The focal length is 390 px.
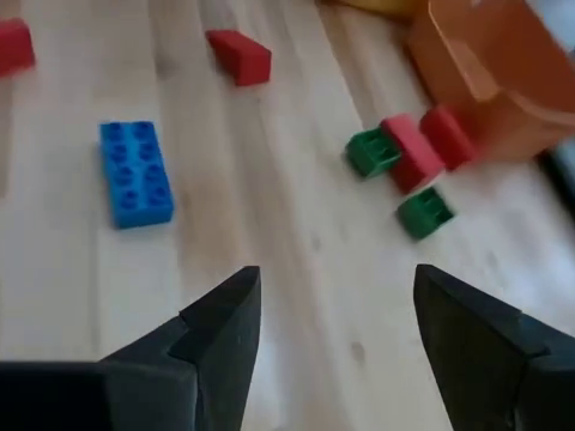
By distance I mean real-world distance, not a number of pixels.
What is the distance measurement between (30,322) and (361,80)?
1.104 feet

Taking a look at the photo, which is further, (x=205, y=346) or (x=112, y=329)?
(x=112, y=329)

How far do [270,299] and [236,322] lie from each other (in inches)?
6.33

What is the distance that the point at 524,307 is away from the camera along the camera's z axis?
1.029ft

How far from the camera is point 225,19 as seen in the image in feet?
1.179

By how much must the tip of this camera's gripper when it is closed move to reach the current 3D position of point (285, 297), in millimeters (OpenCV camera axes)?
(-15, 33, 136)

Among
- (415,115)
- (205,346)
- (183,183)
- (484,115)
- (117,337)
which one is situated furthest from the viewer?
(415,115)

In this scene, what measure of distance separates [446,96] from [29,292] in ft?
1.248

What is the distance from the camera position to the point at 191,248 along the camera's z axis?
239 mm

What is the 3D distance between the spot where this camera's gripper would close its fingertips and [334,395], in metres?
0.146

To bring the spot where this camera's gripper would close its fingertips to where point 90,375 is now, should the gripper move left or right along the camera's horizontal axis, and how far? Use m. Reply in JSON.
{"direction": "left", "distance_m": 0.033}

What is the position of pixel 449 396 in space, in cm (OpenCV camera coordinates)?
(3.5, 4.0, 8.3)

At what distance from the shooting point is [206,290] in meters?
0.230

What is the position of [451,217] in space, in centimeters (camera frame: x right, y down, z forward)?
(13.0, 0.1, 30.3)

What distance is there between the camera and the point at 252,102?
0.318 meters

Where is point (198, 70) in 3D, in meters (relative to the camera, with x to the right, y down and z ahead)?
(-0.072, -0.118, 0.315)

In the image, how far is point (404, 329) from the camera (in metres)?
0.264

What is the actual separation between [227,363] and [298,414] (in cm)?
15.9

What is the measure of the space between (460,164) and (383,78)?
4.84 inches

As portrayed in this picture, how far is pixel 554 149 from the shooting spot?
1.382 ft

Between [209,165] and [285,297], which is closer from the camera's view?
[285,297]

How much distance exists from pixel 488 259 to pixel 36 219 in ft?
1.088

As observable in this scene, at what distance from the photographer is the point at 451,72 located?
1.230 ft

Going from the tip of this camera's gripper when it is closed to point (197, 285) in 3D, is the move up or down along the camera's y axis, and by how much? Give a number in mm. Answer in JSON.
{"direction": "down", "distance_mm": 22}

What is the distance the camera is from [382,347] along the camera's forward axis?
251mm

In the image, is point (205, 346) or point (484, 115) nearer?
point (205, 346)

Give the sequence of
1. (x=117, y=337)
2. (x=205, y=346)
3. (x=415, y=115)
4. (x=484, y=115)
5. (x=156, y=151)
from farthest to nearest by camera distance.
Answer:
(x=415, y=115)
(x=484, y=115)
(x=156, y=151)
(x=117, y=337)
(x=205, y=346)
